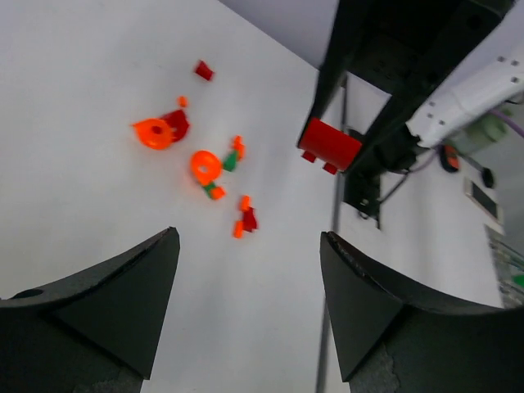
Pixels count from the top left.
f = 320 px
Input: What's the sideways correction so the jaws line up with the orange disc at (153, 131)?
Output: left by 14.5 centimeters
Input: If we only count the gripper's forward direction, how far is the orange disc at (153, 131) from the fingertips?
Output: 26.8 centimeters
